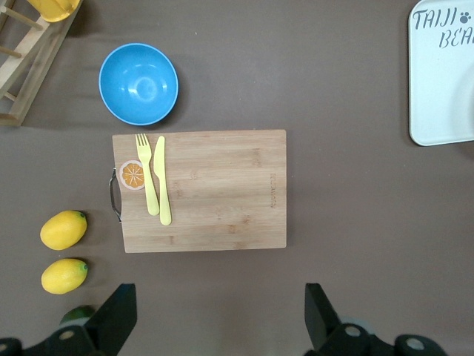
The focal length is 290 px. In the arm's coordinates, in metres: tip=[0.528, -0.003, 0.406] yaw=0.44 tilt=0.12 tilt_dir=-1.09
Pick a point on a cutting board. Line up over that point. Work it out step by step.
Cutting board: at (226, 176)
Where the gripper would land: (233, 170)
Offset right in the picture ≈ -0.014 m
Offset up in the picture ≈ -0.011 m
Picture right, in the arm's axes = (cos(yaw), sin(yaw)) = (cos(0.44), sin(0.44)) = (0.905, 0.426)
Picture up, in the arm's axes = (-sin(yaw), cos(yaw)) = (-0.426, 0.905)
Move = offset right × picture right + offset up × picture up = -0.014 × (0.905, 0.426) + (-0.011) × (-0.426, 0.905) = (-0.008, -0.016) m
Target = tip + move = (0.528, -0.003) + (-0.008, -0.016) = (0.520, -0.019) m
Distance to move = √((-0.008)² + (-0.016)²) = 0.018 m
Lined up before the move (within 0.02 m)? 0.018 < 0.02, so yes
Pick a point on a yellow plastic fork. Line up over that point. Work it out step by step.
Yellow plastic fork: at (144, 148)
Where the gripper would land: (233, 170)
Offset right in the picture ≈ -0.167 m
Offset up in the picture ≈ 0.045 m
Picture right, in the arm's axes = (cos(yaw), sin(yaw)) = (cos(0.44), sin(0.44)) = (0.905, 0.426)
Picture up, in the arm's axes = (-sin(yaw), cos(yaw)) = (-0.426, 0.905)
Move = offset right × picture right + offset up × picture up = -0.167 × (0.905, 0.426) + 0.045 × (-0.426, 0.905) = (-0.170, -0.030) m
Target = tip + move = (0.528, -0.003) + (-0.170, -0.030) = (0.358, -0.033) m
Distance to move = √((-0.170)² + (-0.030)²) = 0.173 m
Lined up before the move (within 0.02 m)? 0.173 ≥ 0.02, so no
